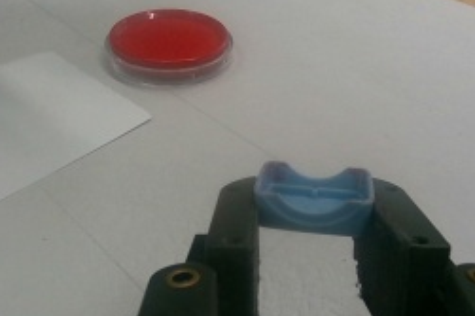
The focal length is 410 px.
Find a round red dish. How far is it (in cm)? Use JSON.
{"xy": [167, 42], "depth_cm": 26.0}
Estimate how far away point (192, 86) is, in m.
0.251
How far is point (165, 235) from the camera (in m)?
0.172
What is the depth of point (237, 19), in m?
0.321
